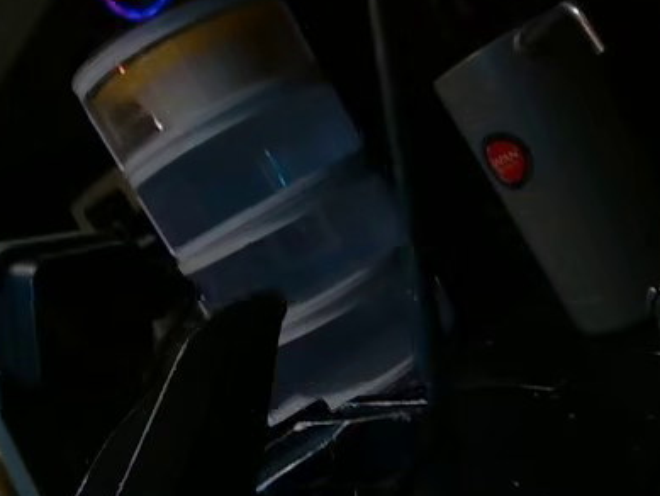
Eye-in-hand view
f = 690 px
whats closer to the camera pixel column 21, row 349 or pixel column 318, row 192 pixel column 21, row 349
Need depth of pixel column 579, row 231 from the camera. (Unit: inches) 18.9
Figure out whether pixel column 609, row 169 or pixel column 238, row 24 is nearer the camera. pixel column 609, row 169
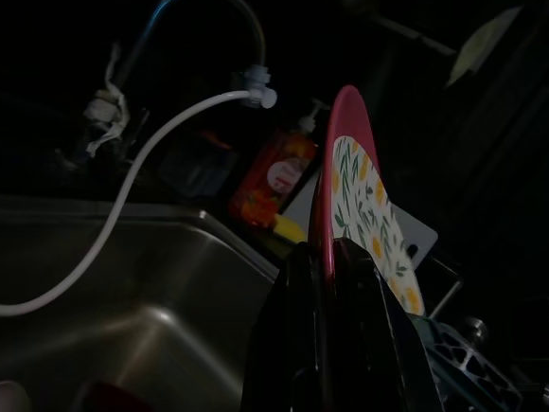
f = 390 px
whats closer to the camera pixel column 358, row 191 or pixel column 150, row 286 pixel column 358, row 191
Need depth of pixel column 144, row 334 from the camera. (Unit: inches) 24.1
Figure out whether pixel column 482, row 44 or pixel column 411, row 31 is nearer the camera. pixel column 482, row 44
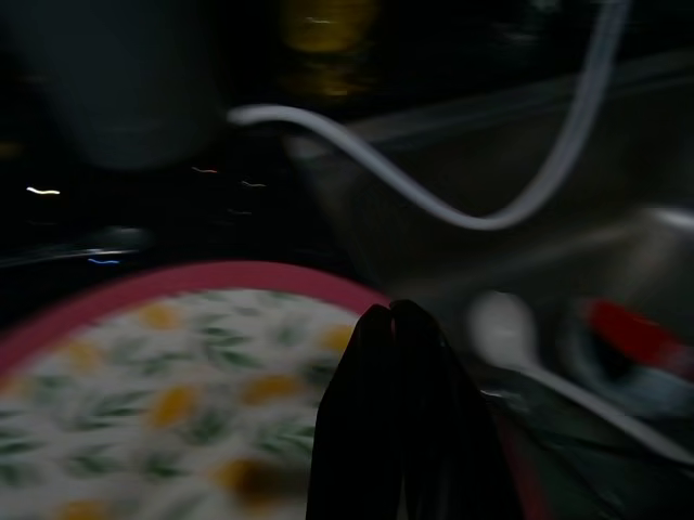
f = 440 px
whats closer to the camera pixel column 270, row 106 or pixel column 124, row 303 pixel column 124, row 303
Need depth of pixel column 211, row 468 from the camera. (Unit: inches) 5.7
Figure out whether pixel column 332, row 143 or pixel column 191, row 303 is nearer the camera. pixel column 191, row 303
